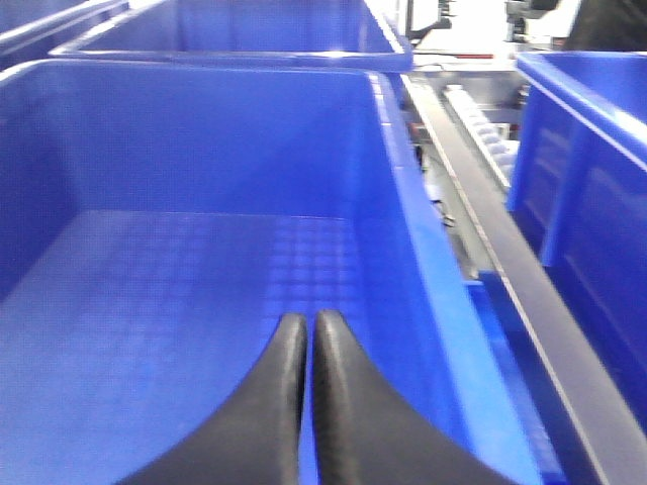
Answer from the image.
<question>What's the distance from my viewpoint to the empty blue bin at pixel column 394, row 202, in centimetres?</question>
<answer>approx. 28.8 cm</answer>
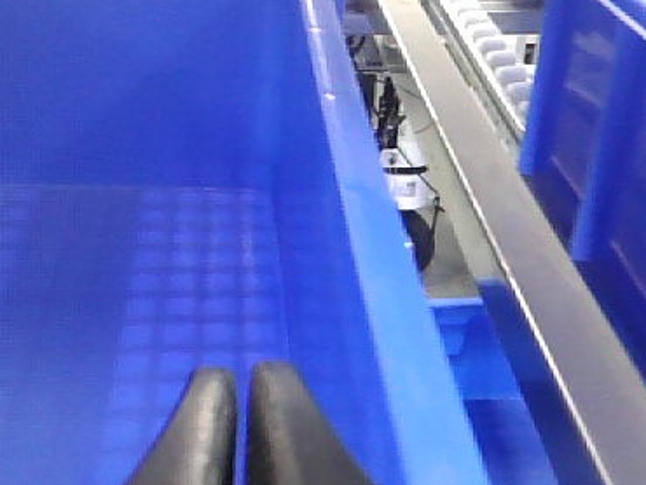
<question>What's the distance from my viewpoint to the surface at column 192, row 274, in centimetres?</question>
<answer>approx. 47.6 cm</answer>
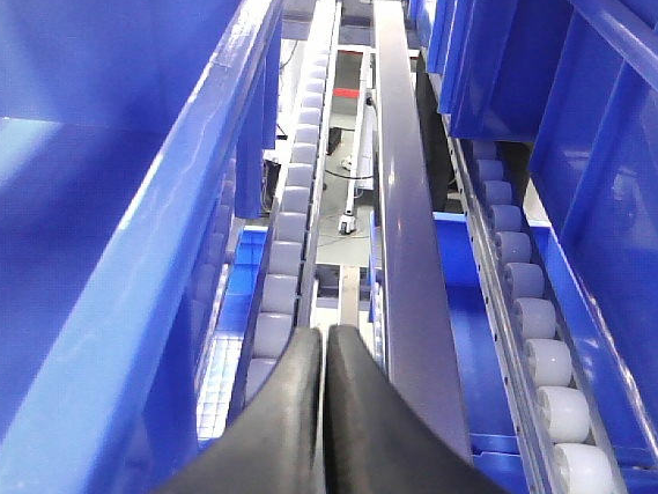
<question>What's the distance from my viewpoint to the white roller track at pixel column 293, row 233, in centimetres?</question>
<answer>approx. 44.3 cm</answer>
